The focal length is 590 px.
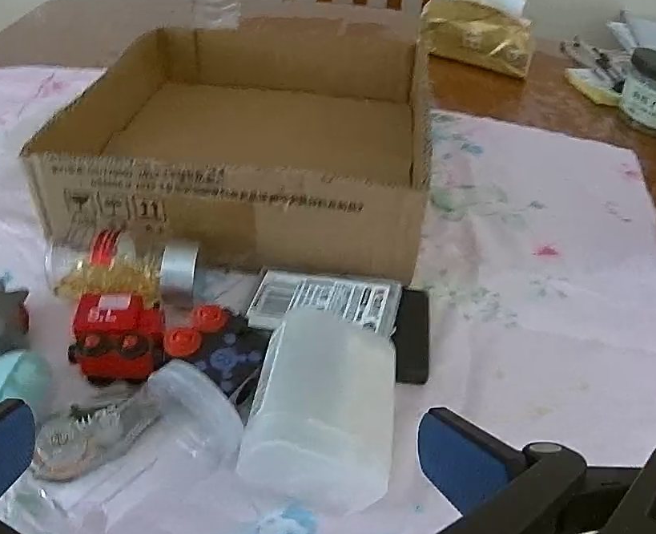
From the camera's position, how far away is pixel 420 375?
0.324 metres

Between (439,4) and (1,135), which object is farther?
(439,4)

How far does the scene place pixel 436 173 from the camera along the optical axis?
1.575 feet

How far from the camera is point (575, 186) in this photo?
486mm

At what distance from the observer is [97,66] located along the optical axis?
61.7cm

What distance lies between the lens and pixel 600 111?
0.610 meters

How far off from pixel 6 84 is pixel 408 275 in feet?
1.629

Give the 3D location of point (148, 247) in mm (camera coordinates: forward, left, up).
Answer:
(332, 103, 11)

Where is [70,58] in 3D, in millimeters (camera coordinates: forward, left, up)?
(637, 301, 254)

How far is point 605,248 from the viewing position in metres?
0.426

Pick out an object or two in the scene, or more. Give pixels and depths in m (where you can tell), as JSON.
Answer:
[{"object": "light blue egg capsule", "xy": [13, 382], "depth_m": 0.271}, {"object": "tissue pack", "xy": [477, 37], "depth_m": 0.631}, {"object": "red toy train", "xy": [121, 334], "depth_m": 0.304}, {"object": "tape dispenser", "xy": [89, 434], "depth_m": 0.273}, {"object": "clear plastic container", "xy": [321, 410]}]

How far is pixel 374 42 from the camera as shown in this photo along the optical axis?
0.512 m

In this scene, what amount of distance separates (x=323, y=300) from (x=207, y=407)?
0.112 m

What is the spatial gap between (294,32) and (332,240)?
256 millimetres

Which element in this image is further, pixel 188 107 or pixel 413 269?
pixel 188 107

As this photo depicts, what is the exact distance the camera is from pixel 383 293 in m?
0.346

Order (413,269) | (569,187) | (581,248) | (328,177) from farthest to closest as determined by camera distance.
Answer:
(569,187)
(581,248)
(413,269)
(328,177)

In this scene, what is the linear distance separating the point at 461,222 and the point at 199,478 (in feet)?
0.868
